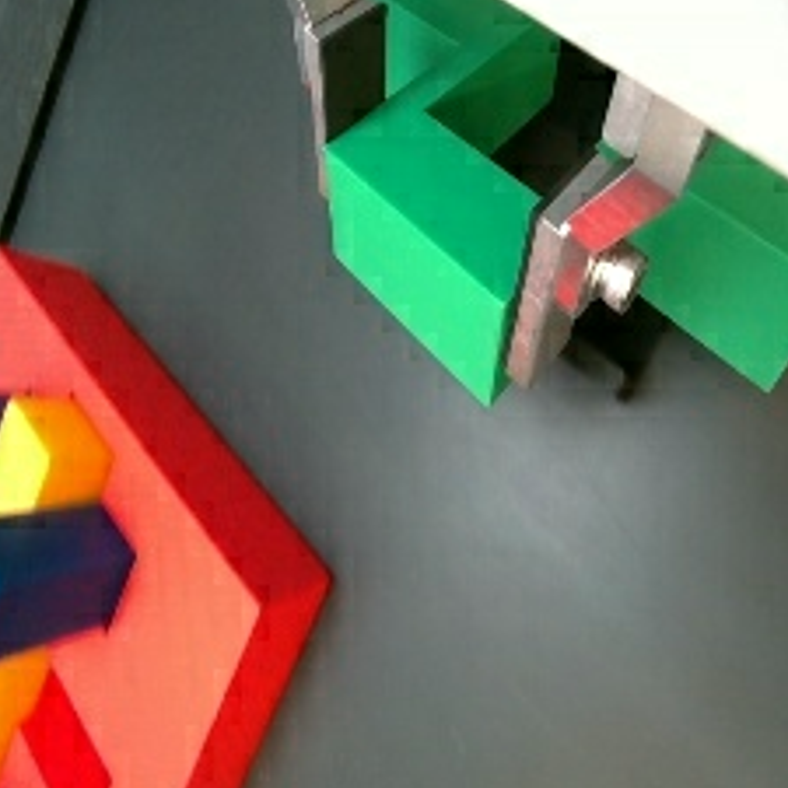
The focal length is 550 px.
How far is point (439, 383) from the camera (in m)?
0.24
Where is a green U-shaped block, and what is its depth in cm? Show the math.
Pixel: (425, 218)
Edges: (326, 155), (529, 190)
Size in pixels = √((529 − 326)² + (190 − 155)²) = 206 px
Physical size ≈ 5.8 cm
Distance = focal length × physical size / size in pixels = 550 × 5.8 / 206 = 15.5 cm
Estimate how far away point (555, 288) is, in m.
0.12
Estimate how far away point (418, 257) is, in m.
0.15
